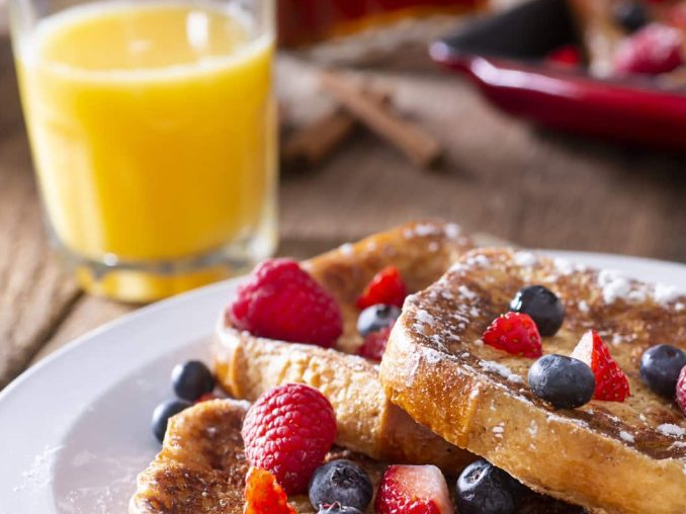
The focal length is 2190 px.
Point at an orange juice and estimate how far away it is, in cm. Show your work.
Position in the image: (151, 137)
Edge pixels: (114, 1), (192, 285)
Span in the image = √((192 − 114)² + (285 − 1)²) = 295 px
True span ≈ 8.9 cm
Distance from the camera = focal length × true span / span in the image = 2190 × 8.9 / 295 = 66.1 cm
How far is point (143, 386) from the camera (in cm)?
55.6
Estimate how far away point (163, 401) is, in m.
0.550
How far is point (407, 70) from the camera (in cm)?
88.1
